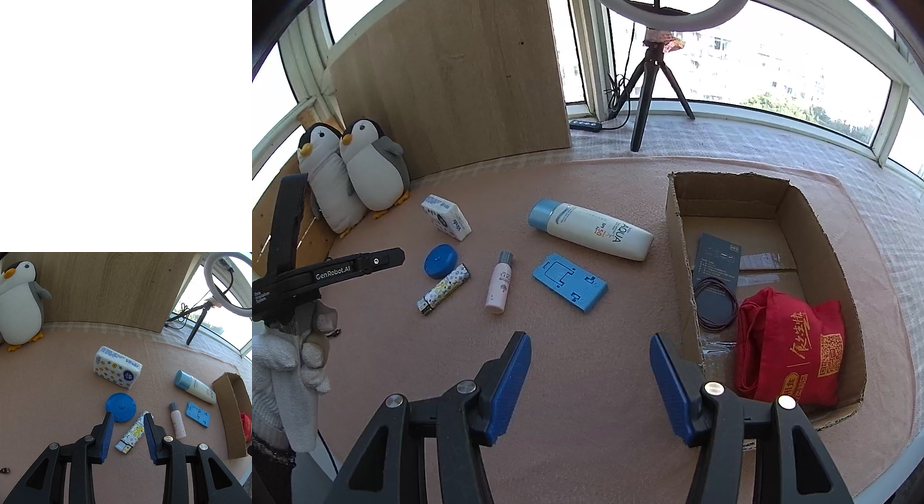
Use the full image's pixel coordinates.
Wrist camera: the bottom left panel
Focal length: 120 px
<question>I'd like the distance from the camera to the tissue pack at (117, 370). In centimeters, please. Reply in plain English.</question>
<answer>Roughly 18.4 cm.</answer>
<question>What's the real length of the tissue pack at (117, 370), longest dimension? In centimeters, please. Reply in plain English.</question>
<answer>Maybe 7.5 cm.</answer>
